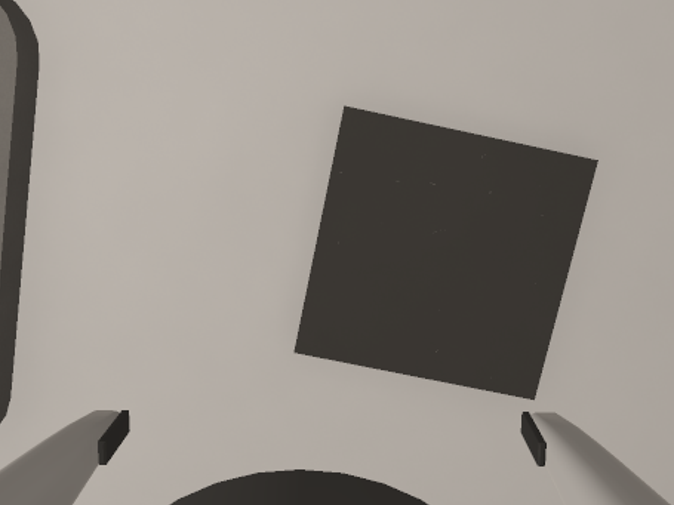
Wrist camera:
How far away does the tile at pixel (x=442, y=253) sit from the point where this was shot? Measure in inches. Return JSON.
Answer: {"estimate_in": 8.6}
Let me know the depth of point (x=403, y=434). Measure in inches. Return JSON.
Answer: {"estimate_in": 9.4}
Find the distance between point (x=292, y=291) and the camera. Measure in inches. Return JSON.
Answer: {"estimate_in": 9.0}
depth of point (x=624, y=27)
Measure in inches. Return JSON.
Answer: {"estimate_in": 8.2}
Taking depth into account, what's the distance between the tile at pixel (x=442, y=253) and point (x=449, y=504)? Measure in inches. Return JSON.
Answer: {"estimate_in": 3.6}
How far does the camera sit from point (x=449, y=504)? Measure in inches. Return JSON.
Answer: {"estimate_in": 9.6}
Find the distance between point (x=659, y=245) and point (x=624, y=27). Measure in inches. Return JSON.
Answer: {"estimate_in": 2.8}
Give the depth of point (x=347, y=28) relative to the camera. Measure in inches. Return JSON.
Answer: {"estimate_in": 8.3}
